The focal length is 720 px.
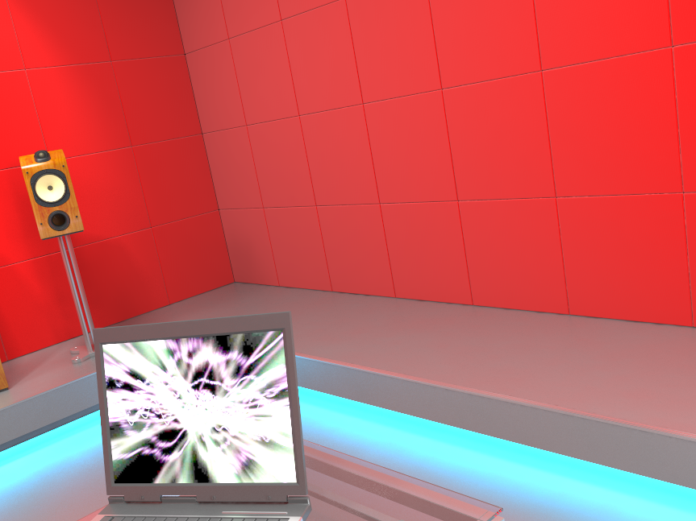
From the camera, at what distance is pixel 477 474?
2356 millimetres

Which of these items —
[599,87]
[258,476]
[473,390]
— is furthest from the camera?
[599,87]

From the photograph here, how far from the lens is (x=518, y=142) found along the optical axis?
294 cm

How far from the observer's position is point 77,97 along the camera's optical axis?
4.07 meters

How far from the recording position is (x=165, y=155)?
445cm

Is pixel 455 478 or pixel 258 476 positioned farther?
pixel 455 478

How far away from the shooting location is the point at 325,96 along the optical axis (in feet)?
12.1

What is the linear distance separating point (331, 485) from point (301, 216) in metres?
3.09

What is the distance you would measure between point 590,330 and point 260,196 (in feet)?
7.42

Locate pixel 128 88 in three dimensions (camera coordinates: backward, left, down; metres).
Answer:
(-4.27, 1.31, -1.03)

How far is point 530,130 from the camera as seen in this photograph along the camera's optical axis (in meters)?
2.89

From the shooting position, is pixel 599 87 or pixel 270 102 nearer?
pixel 599 87

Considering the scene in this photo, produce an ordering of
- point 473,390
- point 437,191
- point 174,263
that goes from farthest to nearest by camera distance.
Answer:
point 174,263, point 437,191, point 473,390

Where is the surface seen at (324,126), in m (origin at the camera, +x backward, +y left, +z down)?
(-3.76, 0.12, -0.70)

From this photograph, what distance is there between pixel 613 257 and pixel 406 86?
3.97 feet

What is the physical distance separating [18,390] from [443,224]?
83.5 inches

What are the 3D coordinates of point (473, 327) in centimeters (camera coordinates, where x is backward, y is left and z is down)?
(-305, -54, 29)

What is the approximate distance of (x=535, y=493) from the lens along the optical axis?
2.19 m

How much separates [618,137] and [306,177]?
1827 mm

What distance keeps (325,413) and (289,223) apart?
4.82 feet

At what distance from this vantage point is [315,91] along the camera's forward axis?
3.74 meters

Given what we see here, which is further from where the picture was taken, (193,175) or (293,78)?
(193,175)

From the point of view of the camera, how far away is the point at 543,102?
2809mm
